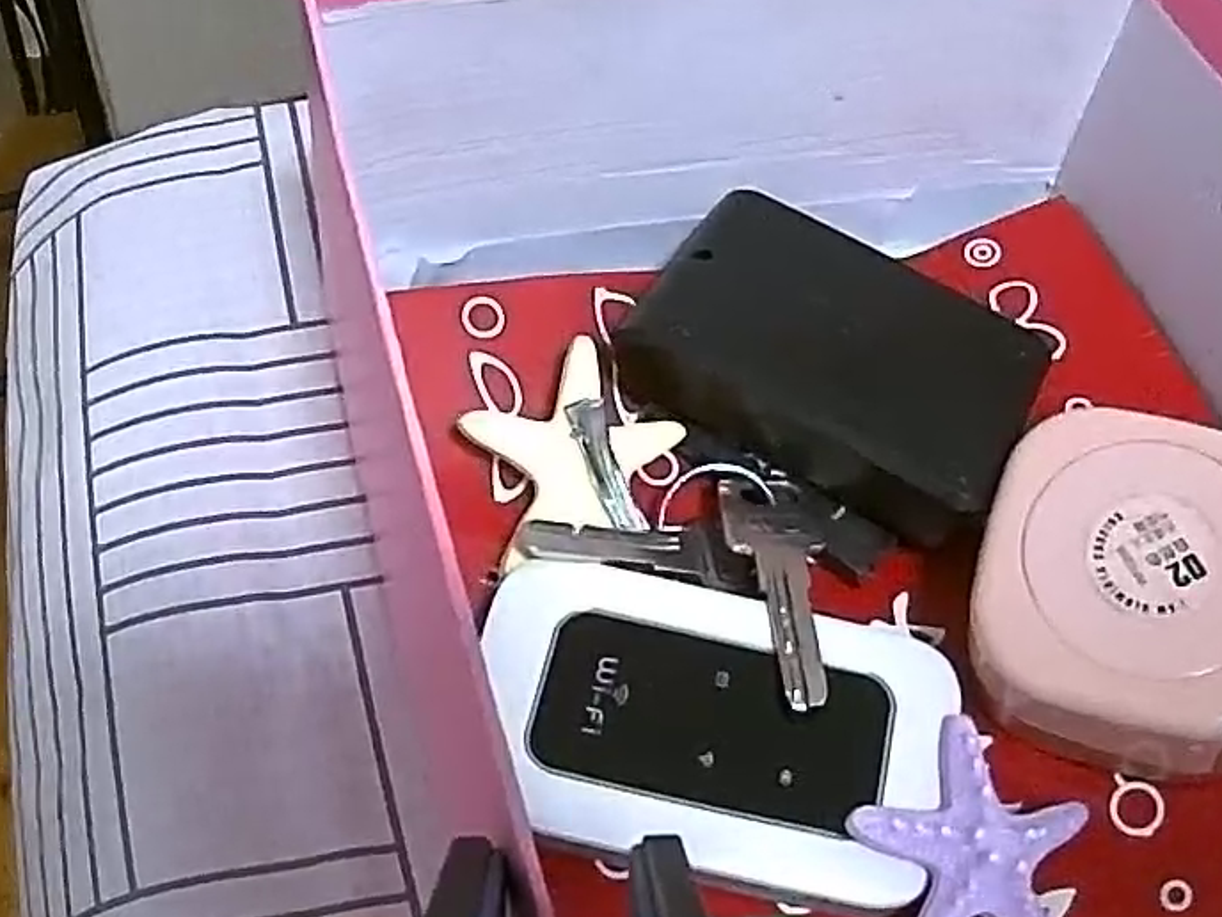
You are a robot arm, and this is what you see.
> Which side of the image has the round pink tape measure in it, right or left?
right
> If the cream star were packed so it is in the same image column as the purple starfish, would that mean pushing it left?
no
> Suppose you stand behind the camera facing the same way. Which shoulder, right or left, is the purple starfish closer to?
right
> After spinning the image a full circle, would the black case at (830, 370) lie right or left of centre?
right
> If you pull the round pink tape measure toward the centre of the photo, on which side of it are you, right or left?
left
> Which side of the photo, top or bottom, should a crop start from so that the cream star disappears before the white wifi router?
top
